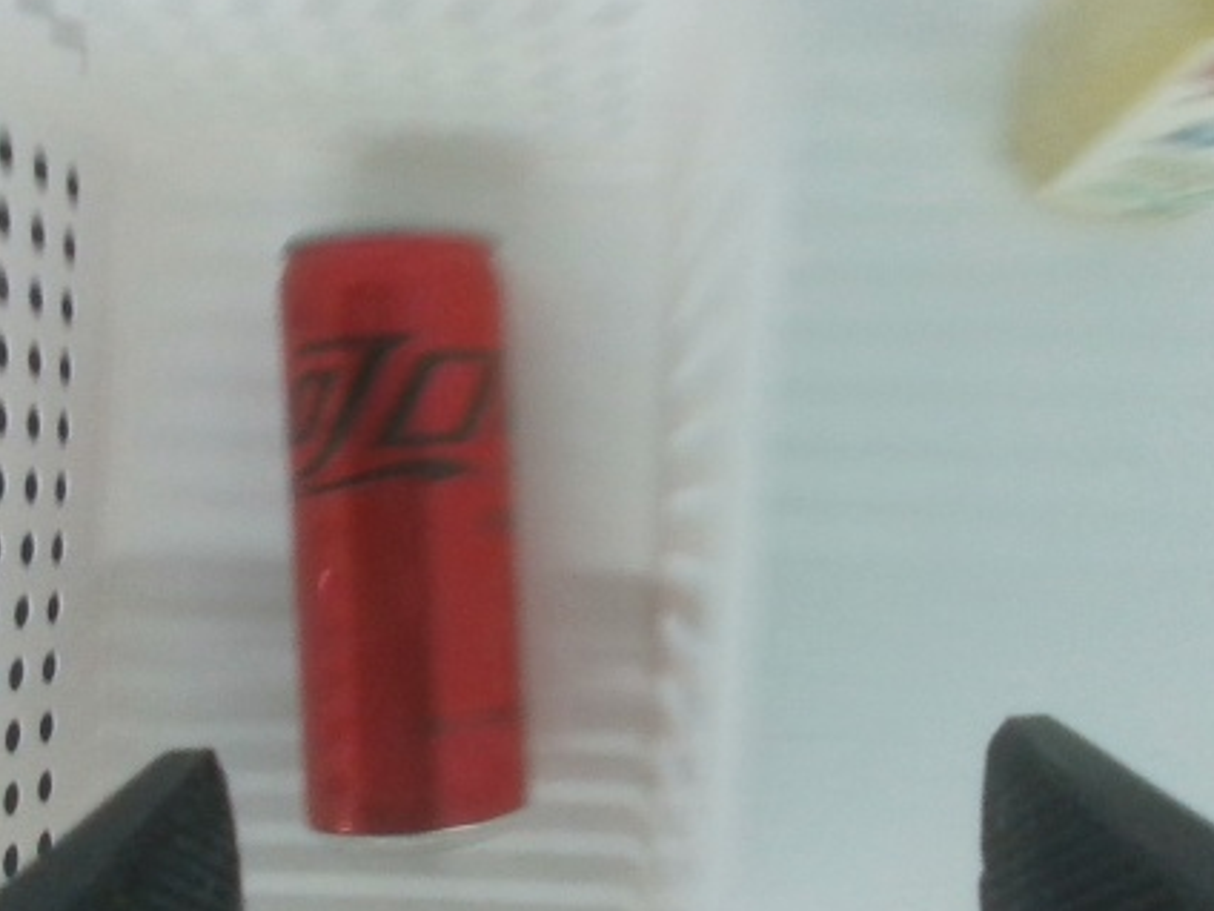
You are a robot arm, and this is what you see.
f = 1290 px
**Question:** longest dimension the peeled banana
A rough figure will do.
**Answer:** not found

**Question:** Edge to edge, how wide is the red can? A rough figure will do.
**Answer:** 2 inches

